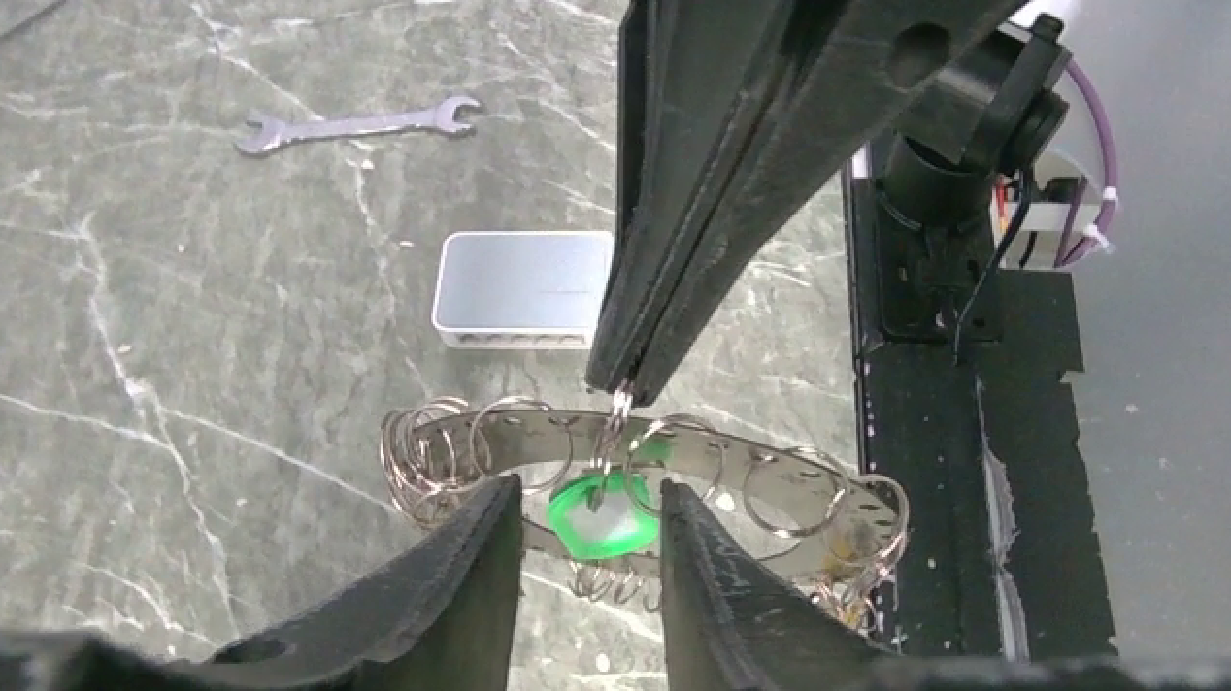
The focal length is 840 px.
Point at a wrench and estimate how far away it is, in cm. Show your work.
Location: (274, 134)
Endpoints: (250, 135), (455, 118)
Size in pixels = sqrt((455 - 250)^2 + (135 - 118)^2) = 206 px
Real size: about 14.7 cm
Distance from the camera = focal length * real size / size in pixels = 840 * 14.7 / 206 = 59.9 cm
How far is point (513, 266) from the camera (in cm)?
50.3
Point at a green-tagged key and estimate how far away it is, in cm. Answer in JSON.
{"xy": [600, 523], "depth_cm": 18.6}
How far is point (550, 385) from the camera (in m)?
0.49
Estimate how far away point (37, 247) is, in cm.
56.1
